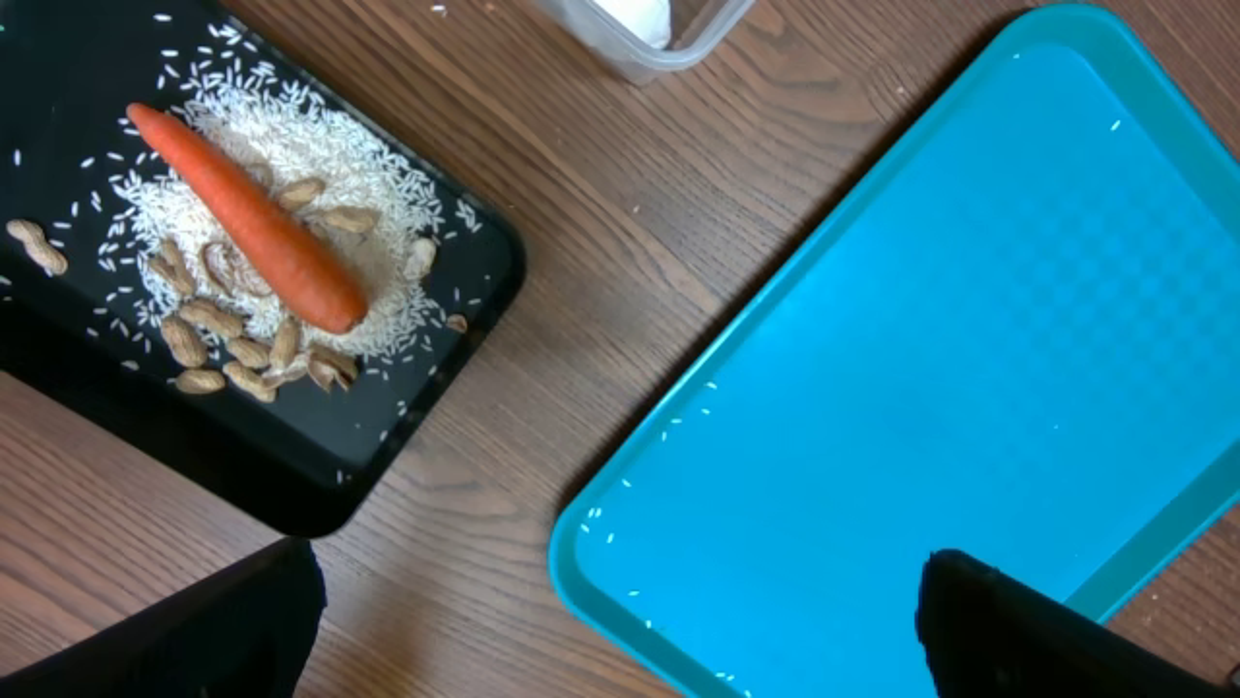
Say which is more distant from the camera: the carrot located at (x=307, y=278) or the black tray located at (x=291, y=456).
The black tray.
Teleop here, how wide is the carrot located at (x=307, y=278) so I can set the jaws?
2.4 cm.
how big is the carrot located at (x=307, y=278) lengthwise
13.0 cm.
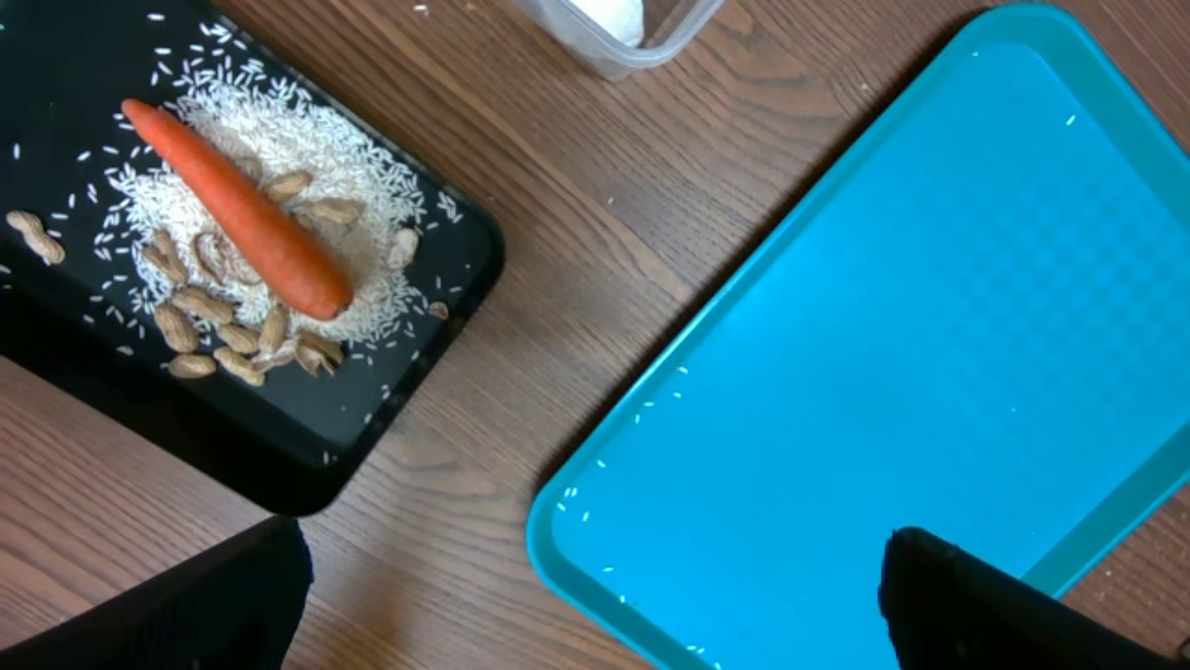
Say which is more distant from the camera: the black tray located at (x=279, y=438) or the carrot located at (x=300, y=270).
The black tray.
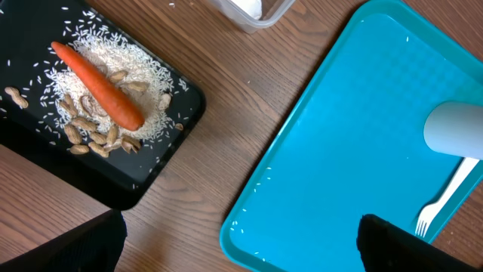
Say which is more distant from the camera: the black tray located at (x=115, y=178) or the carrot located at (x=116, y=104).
The black tray.
